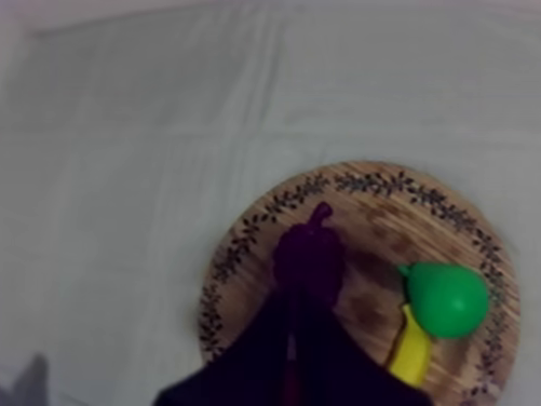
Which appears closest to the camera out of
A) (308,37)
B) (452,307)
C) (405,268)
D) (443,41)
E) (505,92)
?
(452,307)

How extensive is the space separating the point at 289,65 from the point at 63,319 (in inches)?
16.61

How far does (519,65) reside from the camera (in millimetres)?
426

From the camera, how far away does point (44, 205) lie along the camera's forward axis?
523mm

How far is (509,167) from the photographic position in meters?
0.394

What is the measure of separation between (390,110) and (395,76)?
0.049m

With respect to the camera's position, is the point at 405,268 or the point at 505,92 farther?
the point at 505,92

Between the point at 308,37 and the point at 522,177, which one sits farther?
the point at 308,37

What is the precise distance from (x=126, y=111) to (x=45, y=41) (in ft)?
0.994

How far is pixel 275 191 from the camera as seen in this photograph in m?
0.436

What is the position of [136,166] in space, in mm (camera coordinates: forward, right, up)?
(502, -167, 45)

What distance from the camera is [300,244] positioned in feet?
1.214

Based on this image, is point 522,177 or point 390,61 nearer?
point 522,177

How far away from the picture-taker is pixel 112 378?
1.388 feet

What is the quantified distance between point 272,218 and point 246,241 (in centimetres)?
3.5

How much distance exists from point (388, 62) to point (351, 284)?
0.872 ft

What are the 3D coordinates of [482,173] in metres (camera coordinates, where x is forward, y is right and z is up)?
(0.399, 0.221, 0.032)

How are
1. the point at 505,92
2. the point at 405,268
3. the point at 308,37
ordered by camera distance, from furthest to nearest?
the point at 308,37 → the point at 505,92 → the point at 405,268

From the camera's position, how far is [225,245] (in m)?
0.430

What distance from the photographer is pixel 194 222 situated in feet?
1.502

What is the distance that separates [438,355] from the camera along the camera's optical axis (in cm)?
35.0

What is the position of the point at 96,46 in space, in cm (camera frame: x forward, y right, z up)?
(60.1, -28.4, 24.9)

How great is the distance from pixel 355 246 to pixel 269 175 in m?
0.122
